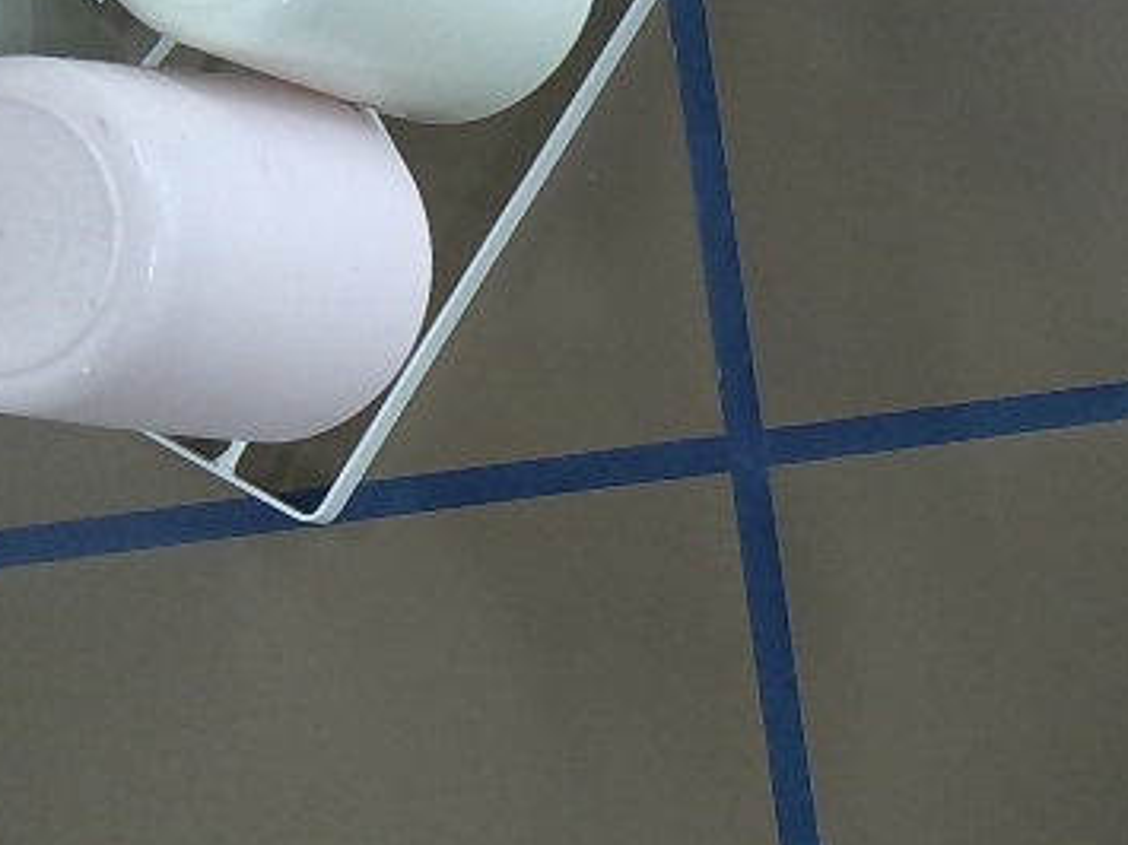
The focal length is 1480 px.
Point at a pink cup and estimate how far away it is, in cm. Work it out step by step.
Location: (93, 243)
Edges: (129, 427), (160, 73)
Size in pixels = sqrt((160 - 129)^2 + (427 - 73)^2) = 355 px
Physical size ≈ 5.9 cm
Distance from the camera = focal length * physical size / size in pixels = 1480 * 5.9 / 355 = 24.6 cm
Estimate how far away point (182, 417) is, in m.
0.259
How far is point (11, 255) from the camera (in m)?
0.228
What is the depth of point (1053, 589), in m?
0.385
